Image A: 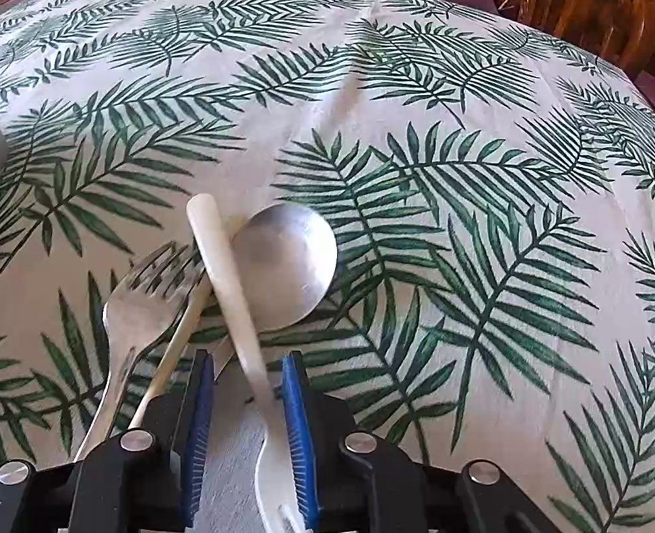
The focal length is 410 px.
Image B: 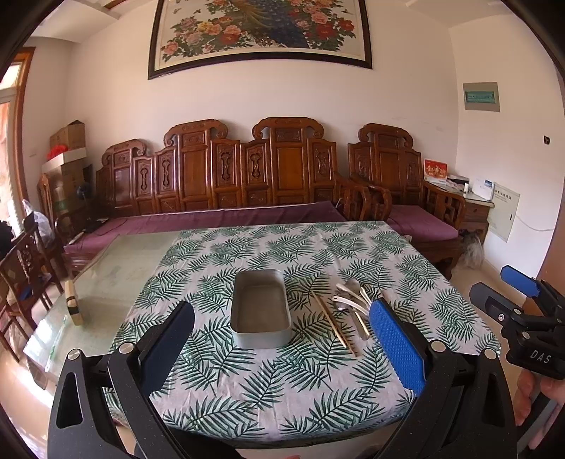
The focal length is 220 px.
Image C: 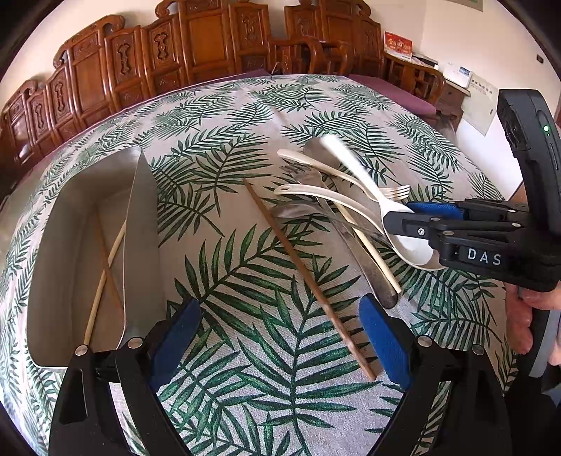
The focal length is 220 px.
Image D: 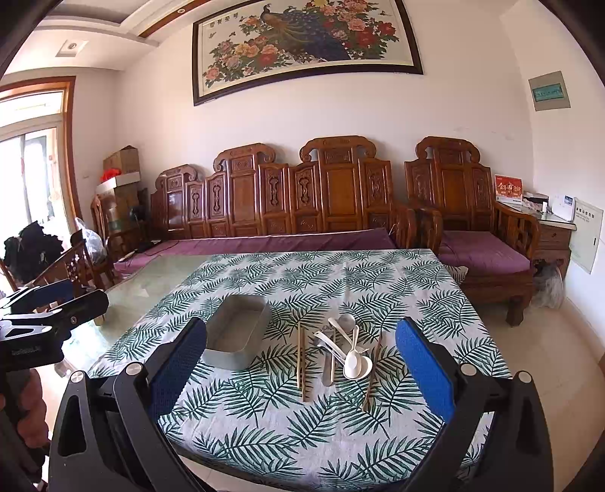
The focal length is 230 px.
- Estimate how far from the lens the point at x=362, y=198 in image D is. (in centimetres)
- 146.5 cm.
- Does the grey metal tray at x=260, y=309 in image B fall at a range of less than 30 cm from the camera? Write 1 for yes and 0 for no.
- 0
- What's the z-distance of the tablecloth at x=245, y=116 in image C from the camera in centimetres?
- 31.1 cm.
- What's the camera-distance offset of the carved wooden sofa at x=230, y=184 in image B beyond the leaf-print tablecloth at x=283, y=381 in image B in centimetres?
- 117.0 cm.
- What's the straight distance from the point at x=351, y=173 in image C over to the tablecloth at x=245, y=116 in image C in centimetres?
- 20.6 cm.
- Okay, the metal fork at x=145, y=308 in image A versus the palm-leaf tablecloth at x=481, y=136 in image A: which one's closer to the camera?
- The metal fork.
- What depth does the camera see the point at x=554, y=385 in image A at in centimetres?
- 14.1 cm.
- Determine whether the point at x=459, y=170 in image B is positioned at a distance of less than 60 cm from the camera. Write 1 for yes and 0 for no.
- 0
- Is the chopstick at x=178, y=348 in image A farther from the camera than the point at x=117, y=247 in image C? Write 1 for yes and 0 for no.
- 0
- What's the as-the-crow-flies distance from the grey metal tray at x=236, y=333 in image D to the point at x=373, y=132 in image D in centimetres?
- 148.7 cm.
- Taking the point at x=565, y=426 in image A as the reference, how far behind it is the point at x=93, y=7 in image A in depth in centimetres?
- 24.4 cm.
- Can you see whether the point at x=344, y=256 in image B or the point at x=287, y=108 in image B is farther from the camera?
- The point at x=287, y=108 in image B.
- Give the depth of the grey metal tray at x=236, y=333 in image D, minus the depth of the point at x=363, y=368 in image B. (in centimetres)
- 18.0 cm.
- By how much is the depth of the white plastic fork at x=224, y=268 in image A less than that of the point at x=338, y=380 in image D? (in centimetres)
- 23.1 cm.
